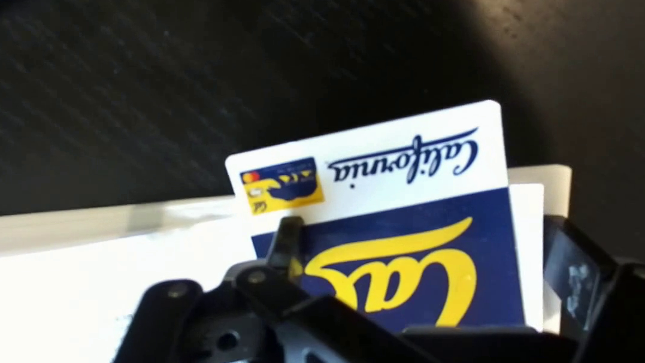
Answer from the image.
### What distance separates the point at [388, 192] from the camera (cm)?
~15.3 centimeters

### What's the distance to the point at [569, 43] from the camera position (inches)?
~5.7 inches

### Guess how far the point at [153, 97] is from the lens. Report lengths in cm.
~15.0 centimeters

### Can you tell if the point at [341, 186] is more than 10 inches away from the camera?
no

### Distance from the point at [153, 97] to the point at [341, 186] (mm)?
~70 millimeters

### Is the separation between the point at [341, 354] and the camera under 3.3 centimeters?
no

